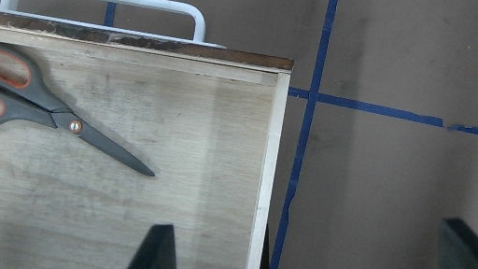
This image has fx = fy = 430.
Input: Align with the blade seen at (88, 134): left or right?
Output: left
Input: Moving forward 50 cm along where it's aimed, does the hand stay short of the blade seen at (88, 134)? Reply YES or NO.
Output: NO
